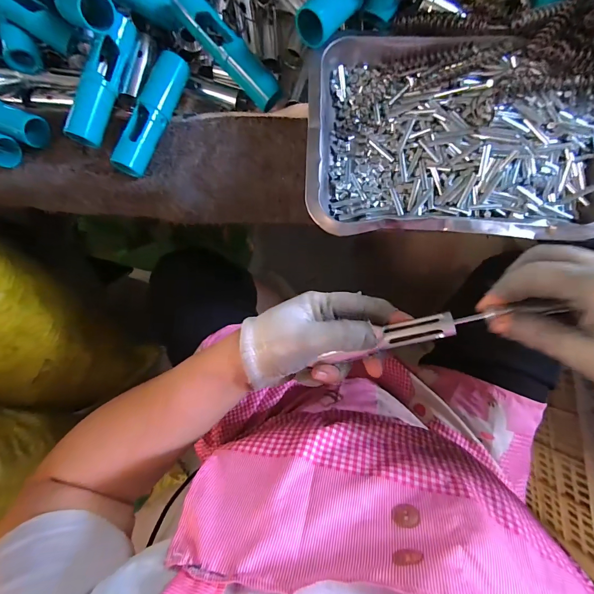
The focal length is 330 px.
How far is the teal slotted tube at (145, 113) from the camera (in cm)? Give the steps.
Endpoints: (179, 56), (123, 173)
Real size: about 12.6 cm
Size in the image = sqrt((179 - 123)^2 + (173 - 56)^2) = 130 px
Distance from the camera = focal length * real size / size in the image = 330 * 12.6 / 130 = 32.0 cm
